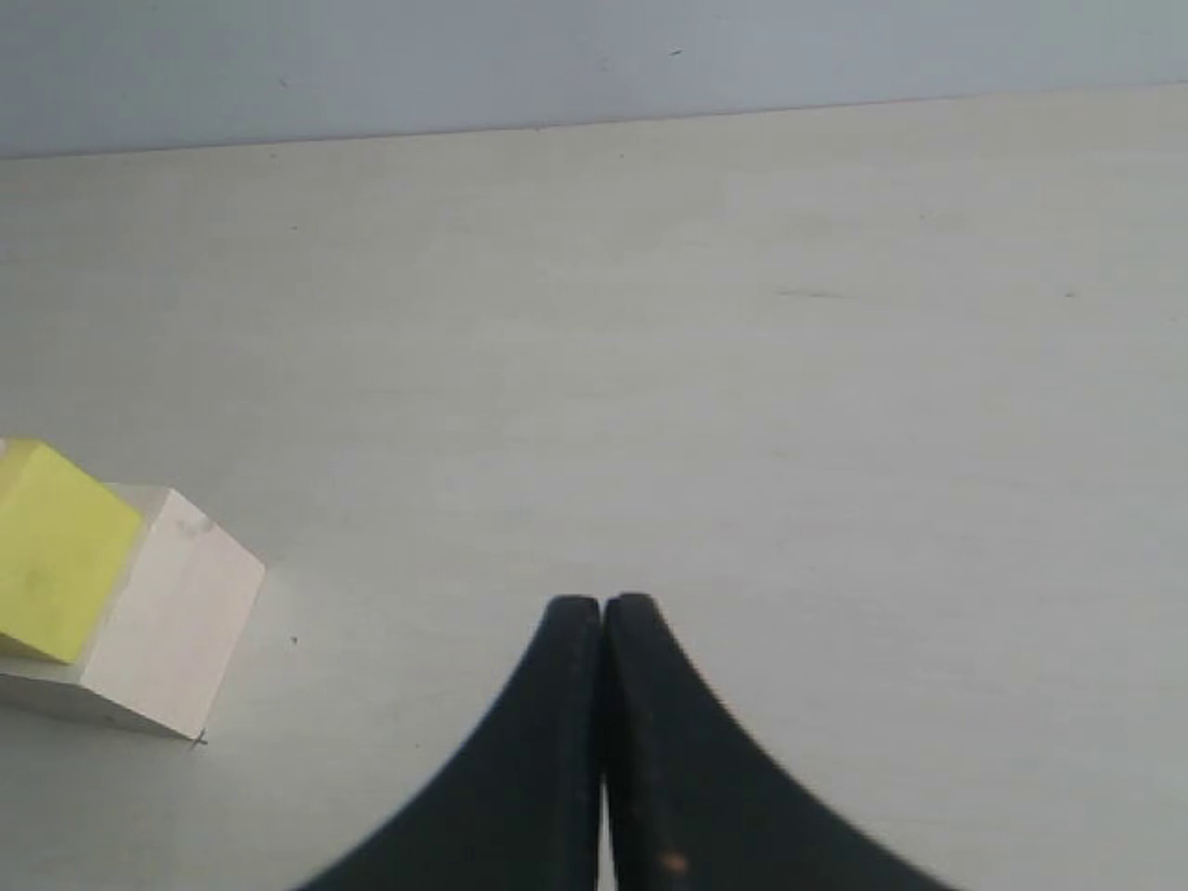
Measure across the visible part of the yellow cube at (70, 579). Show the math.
Real size: about 7.0 cm
Edge pixels: (70, 464), (70, 661)
Apparent size = 661 - 464 = 197 px
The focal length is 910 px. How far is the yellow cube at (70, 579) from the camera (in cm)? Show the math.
Depth = focal length * real size / apparent size = 910 * 7.0 / 197 = 32.3 cm
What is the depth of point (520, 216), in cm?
54.2
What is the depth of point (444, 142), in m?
0.595
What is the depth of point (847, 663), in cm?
36.1
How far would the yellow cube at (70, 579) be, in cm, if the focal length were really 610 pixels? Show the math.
Depth = focal length * real size / apparent size = 610 * 7.0 / 197 = 21.7 cm
